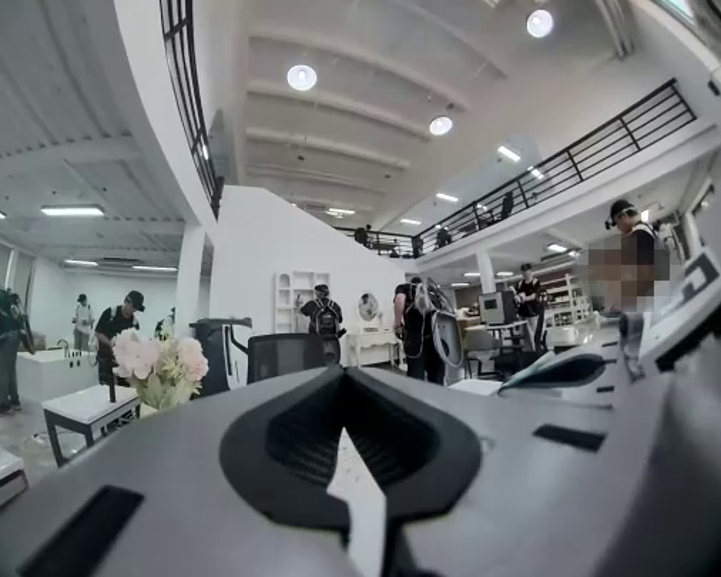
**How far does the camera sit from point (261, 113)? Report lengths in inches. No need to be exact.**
172

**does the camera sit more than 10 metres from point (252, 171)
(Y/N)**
N

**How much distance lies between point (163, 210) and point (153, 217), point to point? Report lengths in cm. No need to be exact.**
40

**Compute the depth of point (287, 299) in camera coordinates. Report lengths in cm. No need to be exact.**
373

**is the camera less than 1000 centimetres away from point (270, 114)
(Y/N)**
Y

